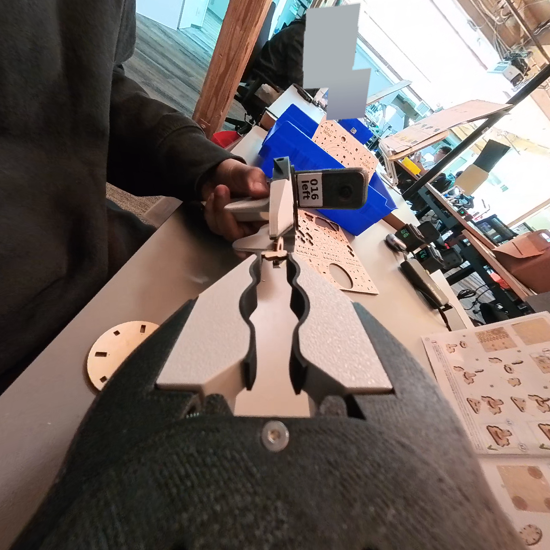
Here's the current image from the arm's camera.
Point (506, 507) sits 24.4 centimetres from the camera.
Seen from the camera, point (17, 136) lies at a depth of 14.8 centimetres.
The estimated distance from point (17, 136) to point (0, 204) is 4.5 centimetres.
Point (0, 204) has a depth from the camera of 14.2 centimetres.
Checking point (222, 380) against point (94, 366), the one with less depth is point (222, 380).
In this image, the depth of point (26, 274) is roughly 15.0 centimetres.
Point (412, 143) lies at roughly 106.8 centimetres from the camera.
